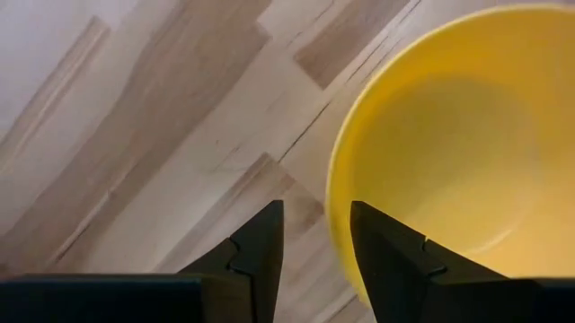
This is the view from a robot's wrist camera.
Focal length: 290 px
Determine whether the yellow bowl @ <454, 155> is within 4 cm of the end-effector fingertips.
no

